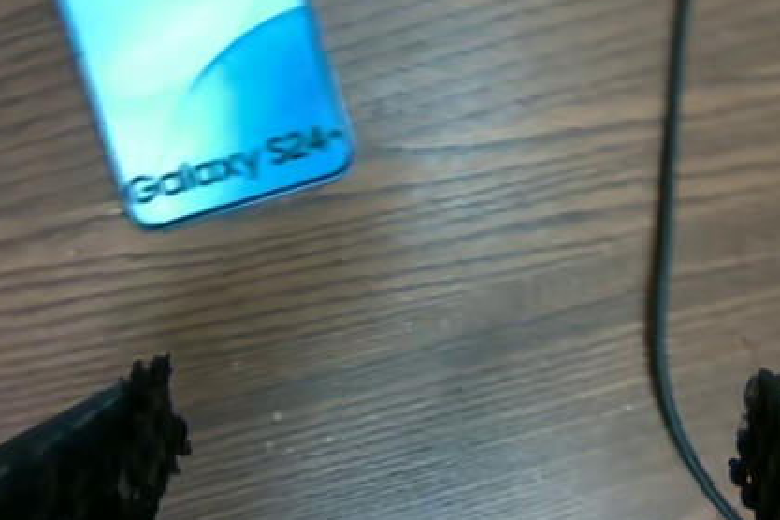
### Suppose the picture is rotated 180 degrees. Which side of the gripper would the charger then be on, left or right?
left

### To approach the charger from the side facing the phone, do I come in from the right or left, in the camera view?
left

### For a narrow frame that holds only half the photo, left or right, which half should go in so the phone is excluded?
right

